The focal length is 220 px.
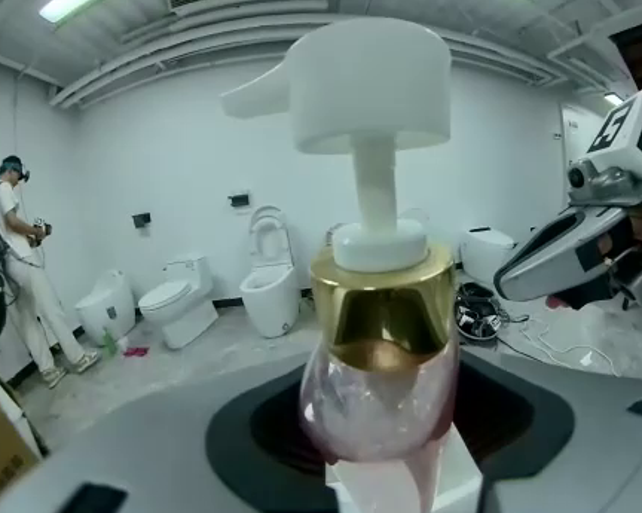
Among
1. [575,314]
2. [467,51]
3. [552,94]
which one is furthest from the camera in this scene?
[552,94]

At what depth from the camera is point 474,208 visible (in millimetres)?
2133

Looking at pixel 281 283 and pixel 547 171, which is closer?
pixel 281 283

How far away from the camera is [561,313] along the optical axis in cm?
107.4

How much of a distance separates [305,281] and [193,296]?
1.05 m

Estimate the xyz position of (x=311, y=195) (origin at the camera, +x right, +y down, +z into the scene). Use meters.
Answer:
(-0.105, -0.587, 2.162)

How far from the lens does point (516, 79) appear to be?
1.70 m

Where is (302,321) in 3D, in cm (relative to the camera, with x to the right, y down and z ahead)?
(-16.9, 55.7, 193.1)

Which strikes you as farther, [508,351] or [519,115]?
[519,115]

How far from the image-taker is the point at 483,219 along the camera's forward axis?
7.112 ft

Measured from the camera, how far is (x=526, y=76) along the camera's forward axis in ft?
5.24

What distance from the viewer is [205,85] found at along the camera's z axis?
1.90 metres

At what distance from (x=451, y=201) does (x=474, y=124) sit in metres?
0.99

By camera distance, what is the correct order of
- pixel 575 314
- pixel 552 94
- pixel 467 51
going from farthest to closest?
pixel 552 94, pixel 467 51, pixel 575 314

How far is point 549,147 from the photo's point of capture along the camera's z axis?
1.93 metres

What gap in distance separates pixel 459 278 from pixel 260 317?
203.3 cm

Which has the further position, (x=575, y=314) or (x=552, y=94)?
(x=552, y=94)

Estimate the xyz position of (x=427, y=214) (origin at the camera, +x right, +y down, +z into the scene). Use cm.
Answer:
(106.0, -42.5, 205.8)

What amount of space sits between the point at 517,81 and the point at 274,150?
10.713ft

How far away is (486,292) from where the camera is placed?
155.8cm

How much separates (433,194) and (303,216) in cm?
136.9

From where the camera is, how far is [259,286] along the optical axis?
1.89 m

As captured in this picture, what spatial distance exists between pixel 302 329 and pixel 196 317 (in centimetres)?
96.1
